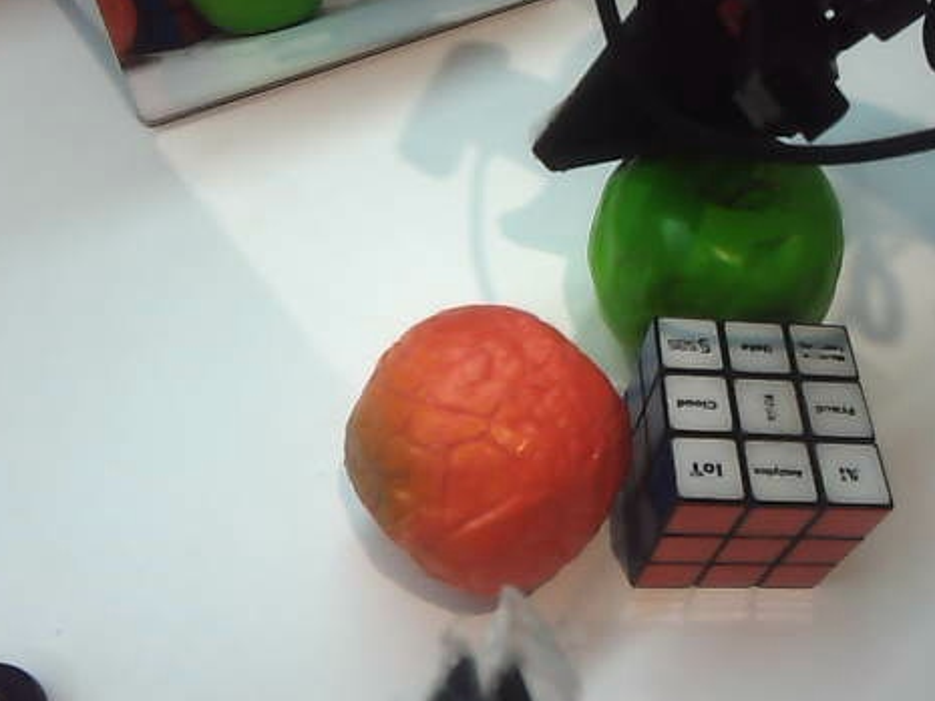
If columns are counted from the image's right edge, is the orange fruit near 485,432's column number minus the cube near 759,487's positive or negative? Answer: positive
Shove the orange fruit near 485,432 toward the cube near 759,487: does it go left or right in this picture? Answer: right
